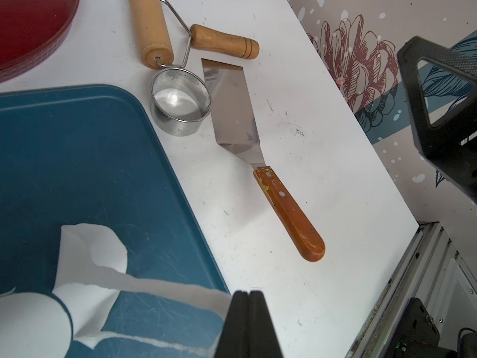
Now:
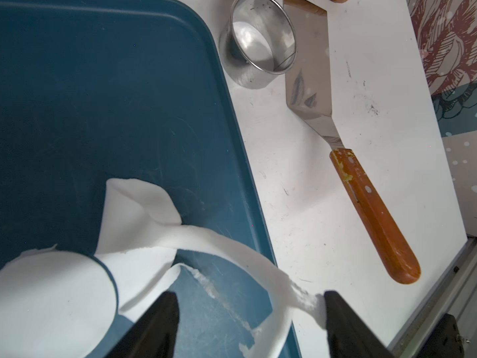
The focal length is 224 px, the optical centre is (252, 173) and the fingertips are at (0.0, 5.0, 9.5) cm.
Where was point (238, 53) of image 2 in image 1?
[161, 112]
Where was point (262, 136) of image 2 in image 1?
[197, 171]
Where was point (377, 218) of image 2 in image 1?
[288, 214]
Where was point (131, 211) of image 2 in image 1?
[79, 251]
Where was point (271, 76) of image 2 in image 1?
[196, 124]
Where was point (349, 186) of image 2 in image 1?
[267, 194]
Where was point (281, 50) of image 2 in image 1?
[203, 103]
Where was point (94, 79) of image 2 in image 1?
[45, 153]
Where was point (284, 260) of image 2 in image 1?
[232, 271]
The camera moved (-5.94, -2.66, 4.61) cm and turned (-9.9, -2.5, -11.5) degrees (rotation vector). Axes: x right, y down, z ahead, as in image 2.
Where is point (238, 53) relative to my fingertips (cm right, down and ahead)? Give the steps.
Match in image 1: (161, 112)
Lens distortion: small
With the camera's turn undone = (161, 112) rotated by (9.9, 2.5, 11.5) degrees = (185, 52)
Shift in x = 185 - 238 = -53 px
Pixels from centre = 185 - 252 = -67 px
Depth = (focal length * move right - pixels from centre * move ahead) / shift = (224 * (-5.94) - (-67) * 4.61) / (-53) = (-1330.56 - (-308.87)) / (-53) = -1021.69 / (-53) = 19.3 cm
Right of the camera ~ -1.1 cm
Down from the camera ~ -9.7 cm
From the fingertips = (right, down, depth) - fingertips = (-1.1, -9.7, 19.3) - (0.0, 5.0, 9.5) = (-1.1, -14.7, 9.8) cm
Between the fingers? no
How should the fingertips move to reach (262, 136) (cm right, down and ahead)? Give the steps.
Match in image 1: (197, 171)
Lens distortion: small
With the camera's turn undone = (197, 171) rotated by (9.9, 2.5, 11.5) degrees = (212, 122)
Shift in x = 212 - 262 = -50 px
Pixels from centre = 212 - 252 = -40 px
Depth = (focal length * move right - pixels from centre * move ahead) / shift = (224 * (-5.94) - (-40) * 4.61) / (-50) = (-1330.56 - (-184.4)) / (-50) = -1146.16 / (-50) = 22.9 cm
Right of the camera ~ 1.1 cm
Down from the camera ~ -3.5 cm
From the fingertips = (right, down, depth) - fingertips = (1.1, -3.5, 22.9) - (0.0, 5.0, 9.5) = (1.1, -8.5, 13.4) cm
Between the fingers? no
